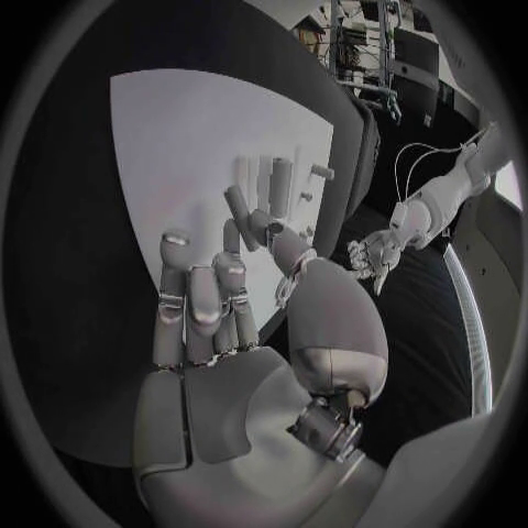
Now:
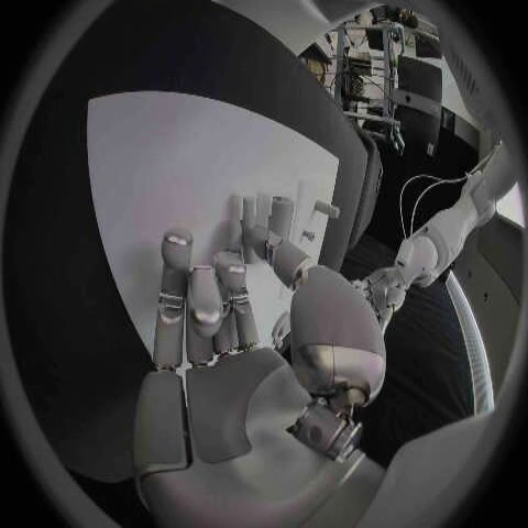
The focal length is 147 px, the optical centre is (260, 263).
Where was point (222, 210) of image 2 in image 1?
[229, 172]
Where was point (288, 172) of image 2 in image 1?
[286, 137]
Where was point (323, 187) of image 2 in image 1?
[320, 152]
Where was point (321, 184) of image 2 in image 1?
[317, 149]
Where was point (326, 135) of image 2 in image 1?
[320, 103]
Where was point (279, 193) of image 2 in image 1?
[279, 154]
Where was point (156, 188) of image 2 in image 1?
[172, 154]
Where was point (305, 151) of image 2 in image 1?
[300, 118]
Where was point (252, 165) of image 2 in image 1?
[253, 132]
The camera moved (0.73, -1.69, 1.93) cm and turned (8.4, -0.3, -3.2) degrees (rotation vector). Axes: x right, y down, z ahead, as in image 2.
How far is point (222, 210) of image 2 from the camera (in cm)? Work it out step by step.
Match in image 1: (229, 172)
Lens distortion: too large to triangulate
Depth by eye ≈ 13.7 cm
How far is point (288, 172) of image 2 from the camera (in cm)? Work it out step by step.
Match in image 1: (286, 137)
Lens distortion: too large to triangulate
Depth by eye ≈ 18.1 cm
